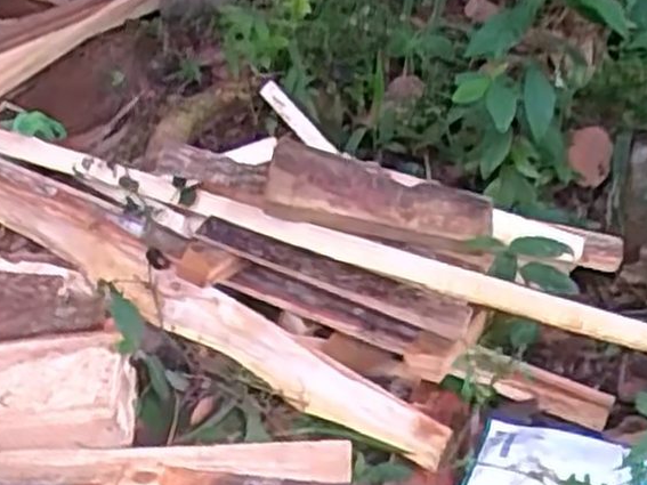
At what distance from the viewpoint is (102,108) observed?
1427mm

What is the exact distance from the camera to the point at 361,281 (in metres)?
0.923

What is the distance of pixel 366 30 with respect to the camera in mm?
1306

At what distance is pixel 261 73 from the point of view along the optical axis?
1.271 m

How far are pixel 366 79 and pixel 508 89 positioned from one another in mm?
342

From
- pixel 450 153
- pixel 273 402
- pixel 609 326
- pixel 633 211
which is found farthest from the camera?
pixel 450 153

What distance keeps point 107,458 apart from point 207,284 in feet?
0.684

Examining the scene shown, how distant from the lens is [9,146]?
3.987 ft

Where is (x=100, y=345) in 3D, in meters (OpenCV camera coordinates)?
(-0.220, 0.102, 0.919)

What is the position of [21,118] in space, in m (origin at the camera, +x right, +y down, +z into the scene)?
(-0.426, -0.175, 1.321)

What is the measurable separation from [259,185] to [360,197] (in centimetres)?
12.6

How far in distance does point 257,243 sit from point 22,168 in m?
0.349

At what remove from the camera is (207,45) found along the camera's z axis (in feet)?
4.734

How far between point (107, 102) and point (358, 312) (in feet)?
2.171

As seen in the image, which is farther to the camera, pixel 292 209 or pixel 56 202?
pixel 56 202

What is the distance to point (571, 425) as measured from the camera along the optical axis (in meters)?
0.892

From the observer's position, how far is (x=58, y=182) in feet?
3.617

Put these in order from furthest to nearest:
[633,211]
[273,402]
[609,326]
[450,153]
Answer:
[450,153] → [633,211] → [273,402] → [609,326]

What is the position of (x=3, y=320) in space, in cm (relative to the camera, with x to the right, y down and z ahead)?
(-34.4, 8.4, 100.4)

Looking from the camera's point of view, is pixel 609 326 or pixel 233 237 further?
pixel 233 237

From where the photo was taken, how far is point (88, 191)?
1.108 metres

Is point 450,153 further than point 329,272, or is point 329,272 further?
point 450,153

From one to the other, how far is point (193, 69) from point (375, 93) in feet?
0.971
